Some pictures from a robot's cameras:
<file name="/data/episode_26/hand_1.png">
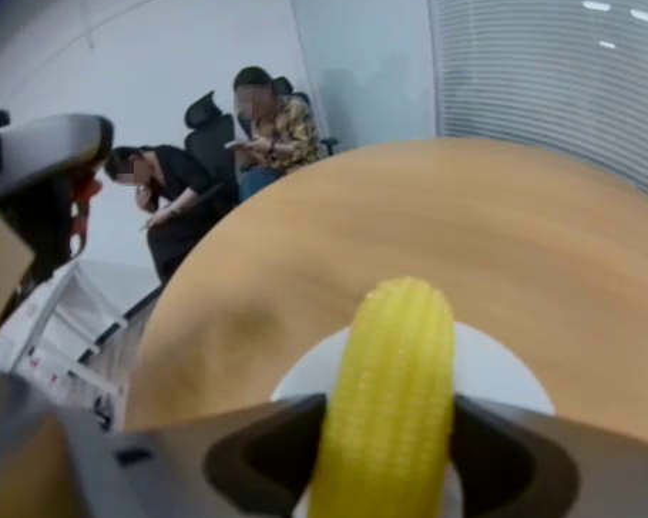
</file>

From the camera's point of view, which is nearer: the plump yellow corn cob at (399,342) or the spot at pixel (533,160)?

The plump yellow corn cob at (399,342)

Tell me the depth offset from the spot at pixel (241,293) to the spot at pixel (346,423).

-15.8 cm

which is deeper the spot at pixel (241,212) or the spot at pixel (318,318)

The spot at pixel (241,212)

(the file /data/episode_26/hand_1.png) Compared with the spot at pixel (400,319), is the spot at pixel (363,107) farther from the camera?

Yep

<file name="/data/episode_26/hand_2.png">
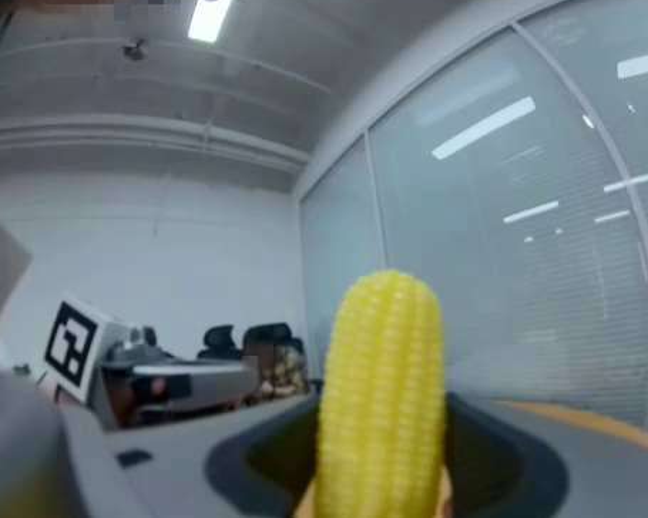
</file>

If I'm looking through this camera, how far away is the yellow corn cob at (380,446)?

5.4 cm

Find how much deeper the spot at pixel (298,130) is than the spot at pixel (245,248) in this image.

59.1 cm

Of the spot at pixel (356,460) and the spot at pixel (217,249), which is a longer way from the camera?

The spot at pixel (217,249)

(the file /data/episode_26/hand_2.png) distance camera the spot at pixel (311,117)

241.9 cm

